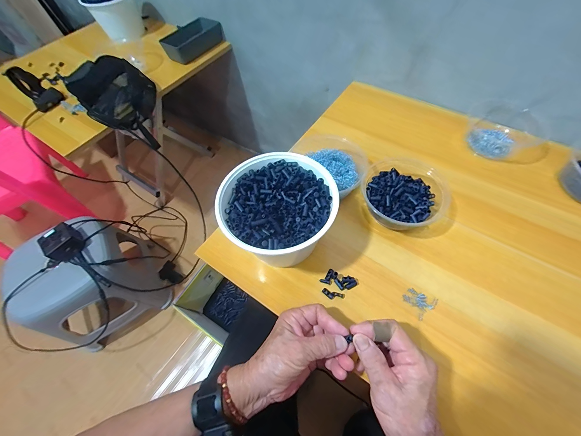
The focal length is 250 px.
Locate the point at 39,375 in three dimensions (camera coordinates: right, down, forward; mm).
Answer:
(-851, 533, 848)

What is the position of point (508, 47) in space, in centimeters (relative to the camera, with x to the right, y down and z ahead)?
(39.8, -31.1, 45.6)

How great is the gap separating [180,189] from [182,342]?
2.184ft

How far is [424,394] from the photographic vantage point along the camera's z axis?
23.9 centimetres

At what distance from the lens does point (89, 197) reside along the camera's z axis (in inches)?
48.89

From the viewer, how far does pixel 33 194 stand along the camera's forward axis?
2.760 feet

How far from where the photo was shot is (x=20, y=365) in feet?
2.77

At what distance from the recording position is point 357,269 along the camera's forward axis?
403mm

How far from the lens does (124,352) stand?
2.747 feet

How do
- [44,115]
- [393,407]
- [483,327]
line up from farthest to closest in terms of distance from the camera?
1. [44,115]
2. [483,327]
3. [393,407]

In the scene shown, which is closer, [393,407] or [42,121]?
[393,407]

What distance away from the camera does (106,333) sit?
78.6cm

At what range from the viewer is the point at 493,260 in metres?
0.40

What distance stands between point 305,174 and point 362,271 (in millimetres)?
180

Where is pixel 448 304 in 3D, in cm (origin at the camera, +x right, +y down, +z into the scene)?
(23.3, 12.8, 36.8)

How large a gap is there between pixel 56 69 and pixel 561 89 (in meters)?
1.31

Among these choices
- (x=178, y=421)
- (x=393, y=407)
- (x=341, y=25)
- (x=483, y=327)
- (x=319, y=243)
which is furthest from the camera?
(x=341, y=25)

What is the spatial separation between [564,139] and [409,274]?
1.429ft

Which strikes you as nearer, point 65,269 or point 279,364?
point 279,364

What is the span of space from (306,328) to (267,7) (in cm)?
78.0

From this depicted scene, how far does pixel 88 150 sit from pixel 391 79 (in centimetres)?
143.6

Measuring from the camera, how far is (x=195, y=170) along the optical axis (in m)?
1.26
